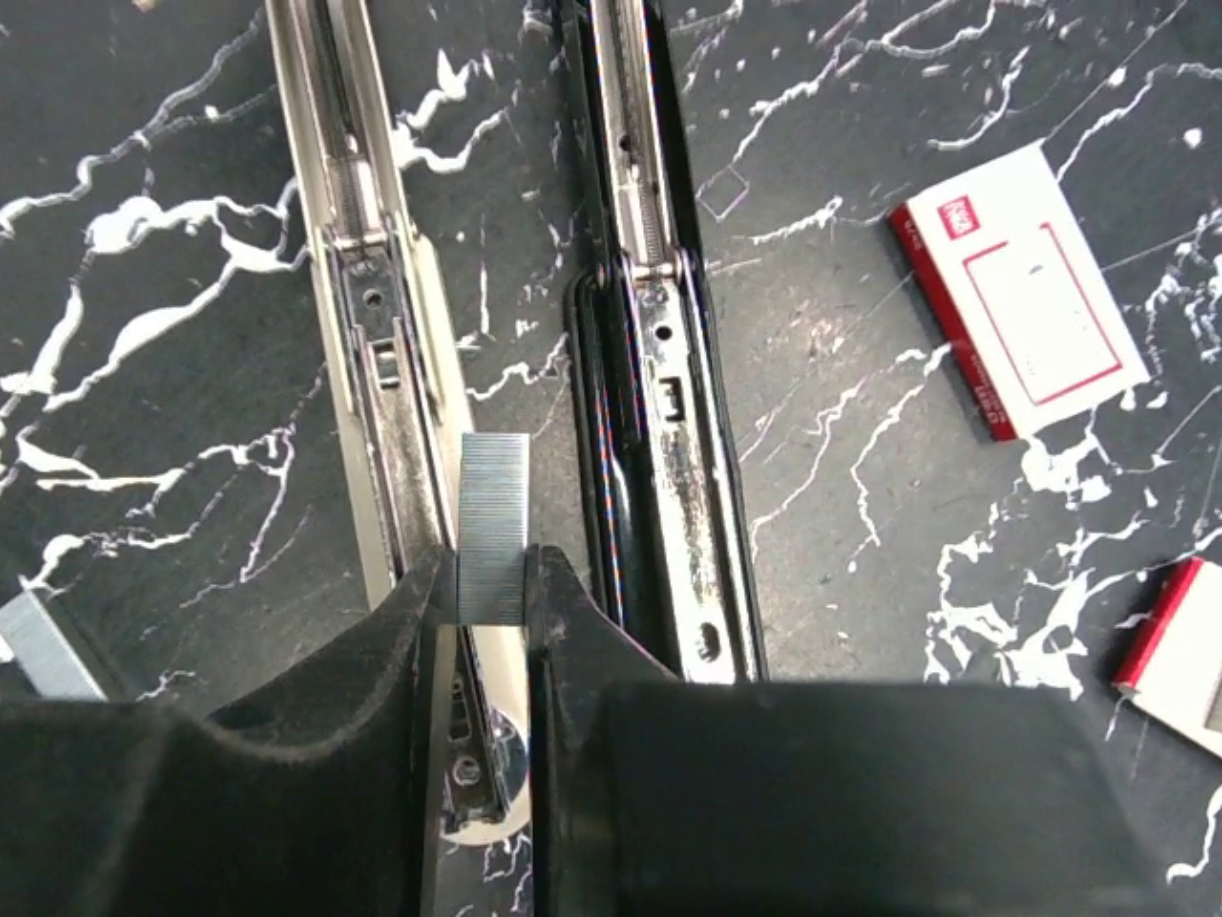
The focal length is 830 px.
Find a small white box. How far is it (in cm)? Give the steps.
Position in the image: (1007, 272)
Opposite edges: (960, 175), (1075, 413)
Apparent size = √((1075 − 960)² + (413 − 175)²) = 264 px
True size ≈ 6.8 cm
Depth = focal length × true size / apparent size = 830 × 6.8 / 264 = 21.4 cm
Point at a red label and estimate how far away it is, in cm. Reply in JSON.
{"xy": [957, 211], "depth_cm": 21.3}
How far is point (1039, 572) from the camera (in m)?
0.217
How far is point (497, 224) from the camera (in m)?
0.220
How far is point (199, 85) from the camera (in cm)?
22.1
